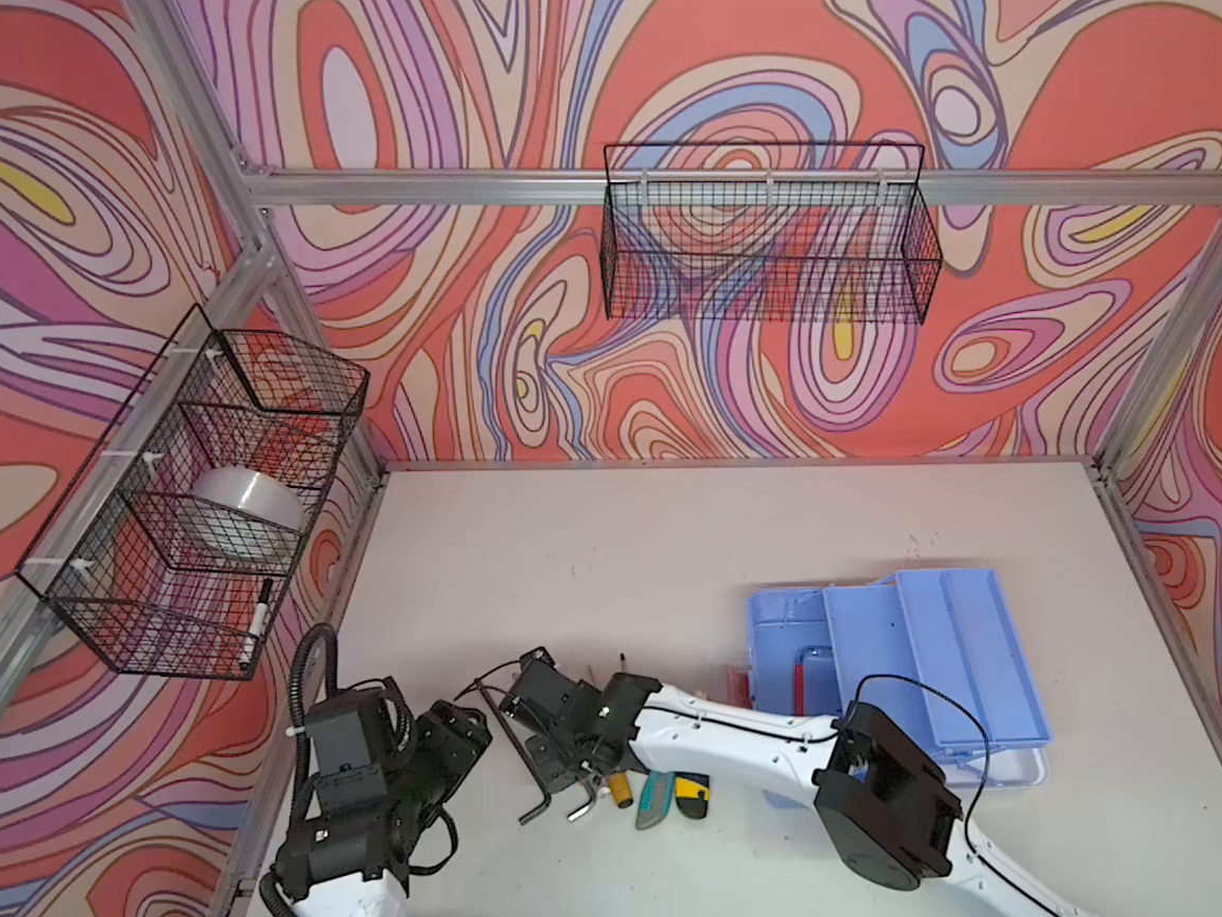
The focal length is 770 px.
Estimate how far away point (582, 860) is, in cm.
85.6
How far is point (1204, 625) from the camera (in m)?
1.05
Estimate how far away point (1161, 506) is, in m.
1.16
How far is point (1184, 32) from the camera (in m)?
0.82
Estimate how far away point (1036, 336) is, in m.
1.12
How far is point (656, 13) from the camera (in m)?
0.81
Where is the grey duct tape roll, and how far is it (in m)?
(259, 493), 0.753 m
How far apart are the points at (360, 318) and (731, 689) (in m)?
0.72
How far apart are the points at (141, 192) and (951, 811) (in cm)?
96.4
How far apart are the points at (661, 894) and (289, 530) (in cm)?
52.7
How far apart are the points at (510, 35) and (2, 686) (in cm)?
76.5
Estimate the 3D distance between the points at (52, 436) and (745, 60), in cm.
77.3
